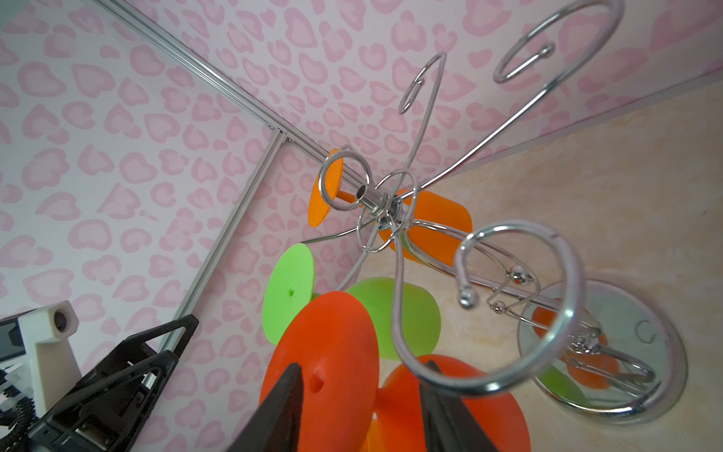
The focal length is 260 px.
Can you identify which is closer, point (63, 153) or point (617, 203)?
point (617, 203)

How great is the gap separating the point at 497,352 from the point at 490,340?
0.020 meters

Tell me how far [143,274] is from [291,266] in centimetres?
60.9

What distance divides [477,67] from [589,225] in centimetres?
29.7

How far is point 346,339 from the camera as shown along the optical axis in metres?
0.111

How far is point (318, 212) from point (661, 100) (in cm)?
49.4

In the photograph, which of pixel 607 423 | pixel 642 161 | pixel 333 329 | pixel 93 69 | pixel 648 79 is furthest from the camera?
pixel 93 69

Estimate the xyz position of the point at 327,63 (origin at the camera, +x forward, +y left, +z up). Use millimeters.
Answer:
(567, 74, 331)

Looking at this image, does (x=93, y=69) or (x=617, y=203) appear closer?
(x=617, y=203)

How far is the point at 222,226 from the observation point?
70.4 centimetres

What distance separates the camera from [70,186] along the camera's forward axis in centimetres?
56.1

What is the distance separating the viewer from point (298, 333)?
0.137 metres

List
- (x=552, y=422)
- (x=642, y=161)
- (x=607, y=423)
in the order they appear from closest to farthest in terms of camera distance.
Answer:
(x=607, y=423) < (x=552, y=422) < (x=642, y=161)

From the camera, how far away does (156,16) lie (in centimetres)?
62.5

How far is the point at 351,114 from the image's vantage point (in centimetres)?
66.8

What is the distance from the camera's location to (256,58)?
62.7 cm

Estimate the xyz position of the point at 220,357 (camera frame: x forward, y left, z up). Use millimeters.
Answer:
(674, 373, -325)

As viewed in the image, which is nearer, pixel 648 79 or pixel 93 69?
pixel 648 79

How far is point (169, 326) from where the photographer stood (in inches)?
12.19

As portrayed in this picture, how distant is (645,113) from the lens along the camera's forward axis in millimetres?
374

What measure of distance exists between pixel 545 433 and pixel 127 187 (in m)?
0.890

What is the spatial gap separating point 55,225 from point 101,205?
0.276ft

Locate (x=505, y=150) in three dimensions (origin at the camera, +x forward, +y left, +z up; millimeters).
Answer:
(560, -308, 150)
